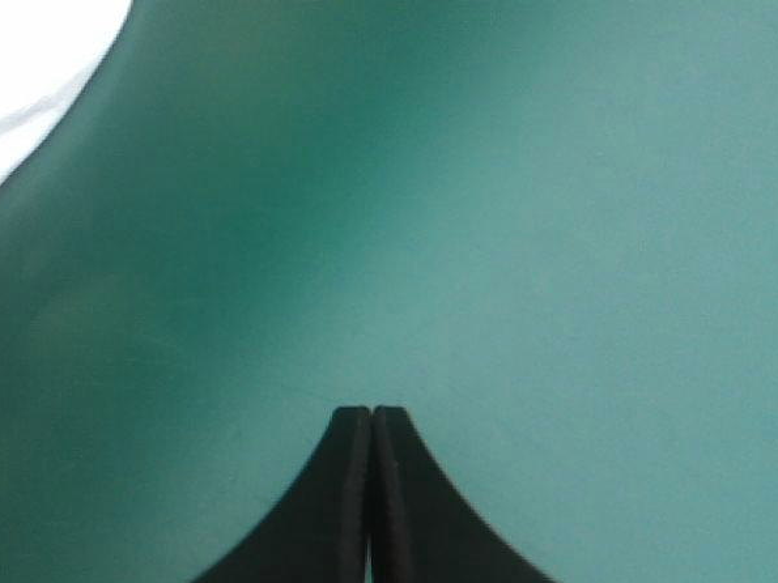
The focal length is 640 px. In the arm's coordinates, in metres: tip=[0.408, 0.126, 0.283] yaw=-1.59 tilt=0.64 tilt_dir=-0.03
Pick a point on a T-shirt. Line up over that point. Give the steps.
T-shirt: at (5, 92)
Going straight down, the gripper lands at: (358, 460)
Gap right in the picture ≈ -0.191 m
Gap up in the picture ≈ 0.184 m
Picture right, in the arm's axes = (cos(yaw), sin(yaw)) = (cos(-1.59), sin(-1.59)) = (-0.019, -1.000)
Picture up, in the arm's axes = (-sin(yaw), cos(yaw)) = (1.000, -0.019)
Move = gap right × picture right + gap up × picture up = -0.191 × (-0.019, -1.000) + 0.184 × (1.000, -0.019) = (0.188, 0.188) m
Target = tip + move = (0.408, 0.126) + (0.188, 0.188) = (0.596, 0.314) m
Length of the move = √(0.188² + 0.188²) = 0.266 m
Lined up before moving (within 0.02 m)? 0.266 ≥ 0.02, so no
